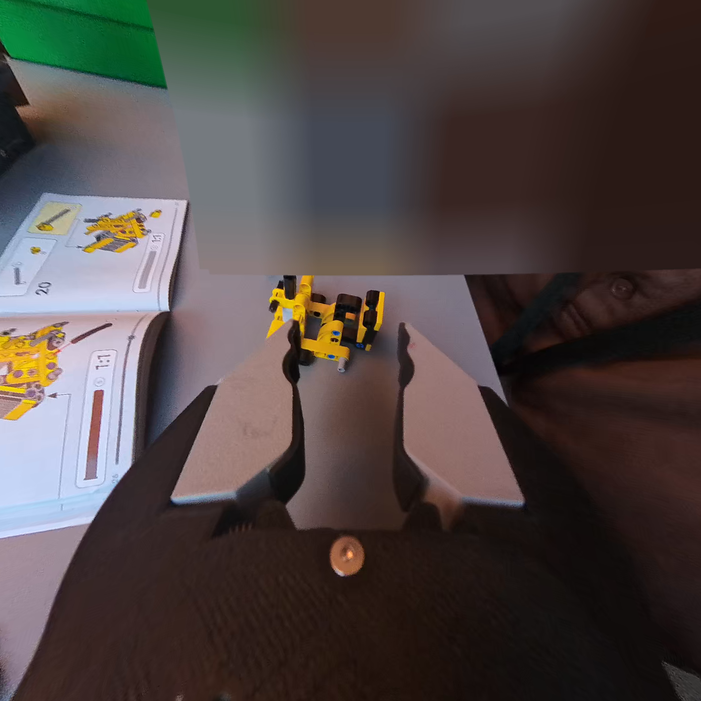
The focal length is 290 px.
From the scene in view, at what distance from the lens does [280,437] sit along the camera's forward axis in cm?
7.5

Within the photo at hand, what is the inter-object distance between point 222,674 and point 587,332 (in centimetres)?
24.4

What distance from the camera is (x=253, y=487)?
6.5cm

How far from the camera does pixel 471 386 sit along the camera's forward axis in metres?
0.092

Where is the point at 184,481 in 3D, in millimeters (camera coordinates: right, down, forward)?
(-37, 29, 65)

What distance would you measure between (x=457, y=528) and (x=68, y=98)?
49.8cm

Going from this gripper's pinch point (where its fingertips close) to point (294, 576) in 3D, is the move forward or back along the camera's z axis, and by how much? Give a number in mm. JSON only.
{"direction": "back", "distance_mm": 105}

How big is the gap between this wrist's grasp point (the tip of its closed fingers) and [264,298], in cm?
9.1

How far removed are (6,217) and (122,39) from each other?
0.819 feet

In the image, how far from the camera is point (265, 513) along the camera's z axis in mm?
59

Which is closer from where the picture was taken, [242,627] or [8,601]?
[242,627]

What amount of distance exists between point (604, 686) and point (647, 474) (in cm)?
18.2

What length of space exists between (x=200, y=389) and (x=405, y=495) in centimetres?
14.0

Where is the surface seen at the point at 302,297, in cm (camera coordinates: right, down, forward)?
(-2.8, -3.1, 17.2)

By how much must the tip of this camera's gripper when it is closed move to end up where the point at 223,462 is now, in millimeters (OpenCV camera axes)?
(-30, 41, -83)

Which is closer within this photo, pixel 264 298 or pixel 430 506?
pixel 430 506

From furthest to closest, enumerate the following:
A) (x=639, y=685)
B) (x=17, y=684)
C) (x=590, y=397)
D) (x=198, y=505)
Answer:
(x=590, y=397), (x=17, y=684), (x=198, y=505), (x=639, y=685)

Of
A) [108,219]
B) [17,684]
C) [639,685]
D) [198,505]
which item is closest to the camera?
[639,685]

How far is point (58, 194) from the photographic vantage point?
0.231 meters

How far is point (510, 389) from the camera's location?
0.790 feet

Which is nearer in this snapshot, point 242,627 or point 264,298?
point 242,627

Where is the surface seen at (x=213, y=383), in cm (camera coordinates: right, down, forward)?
(-8.1, 1.9, 17.5)

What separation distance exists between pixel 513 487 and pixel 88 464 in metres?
0.169

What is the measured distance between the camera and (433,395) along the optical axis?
8.9cm

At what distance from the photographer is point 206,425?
79mm

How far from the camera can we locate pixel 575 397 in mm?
199

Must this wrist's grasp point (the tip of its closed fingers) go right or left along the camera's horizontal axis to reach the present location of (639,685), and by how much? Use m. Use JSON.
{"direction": "right", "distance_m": 0.040}
